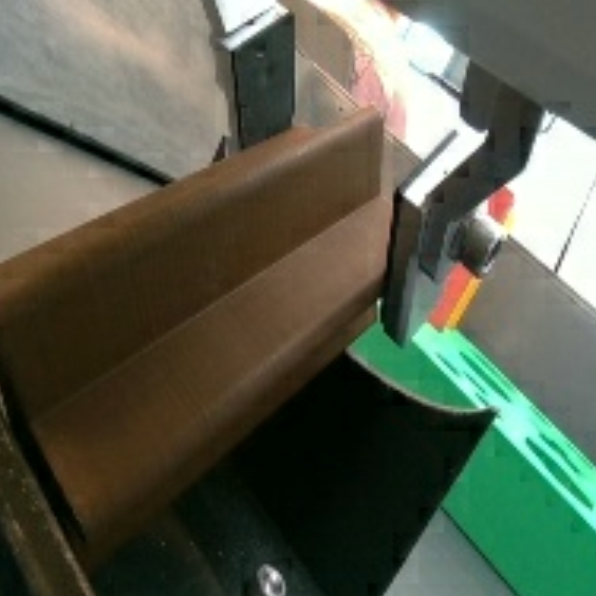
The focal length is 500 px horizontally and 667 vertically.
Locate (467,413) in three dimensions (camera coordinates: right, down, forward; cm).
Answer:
(4.7, 2.4, 13.6)

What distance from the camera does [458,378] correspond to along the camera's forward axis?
1.004ft

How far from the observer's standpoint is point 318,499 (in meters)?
0.156

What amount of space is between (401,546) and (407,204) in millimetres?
79

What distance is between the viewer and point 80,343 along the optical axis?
0.098 metres

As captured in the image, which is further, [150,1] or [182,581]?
[150,1]

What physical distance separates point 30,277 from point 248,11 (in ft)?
0.251

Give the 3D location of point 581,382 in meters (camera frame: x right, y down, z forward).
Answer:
(0.294, 0.065, 0.500)

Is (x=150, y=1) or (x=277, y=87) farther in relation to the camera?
(x=150, y=1)

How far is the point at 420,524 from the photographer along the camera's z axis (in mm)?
140

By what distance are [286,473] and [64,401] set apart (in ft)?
0.267

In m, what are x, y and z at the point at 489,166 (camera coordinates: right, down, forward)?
(0.037, -0.019, 0.096)

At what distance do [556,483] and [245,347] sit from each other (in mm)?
228

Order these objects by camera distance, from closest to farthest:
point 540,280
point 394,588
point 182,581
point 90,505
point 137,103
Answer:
1. point 90,505
2. point 182,581
3. point 394,588
4. point 137,103
5. point 540,280

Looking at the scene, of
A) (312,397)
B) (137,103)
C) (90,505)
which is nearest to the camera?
(90,505)

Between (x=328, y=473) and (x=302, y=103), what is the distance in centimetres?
54.2

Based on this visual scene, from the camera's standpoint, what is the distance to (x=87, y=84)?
0.342 metres

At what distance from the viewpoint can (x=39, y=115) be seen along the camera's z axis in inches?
12.12

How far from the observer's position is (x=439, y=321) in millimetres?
406

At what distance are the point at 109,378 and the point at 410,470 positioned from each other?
0.086 meters

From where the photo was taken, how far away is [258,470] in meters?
0.168

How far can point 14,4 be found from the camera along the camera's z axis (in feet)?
0.998

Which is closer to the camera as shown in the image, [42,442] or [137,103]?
[42,442]
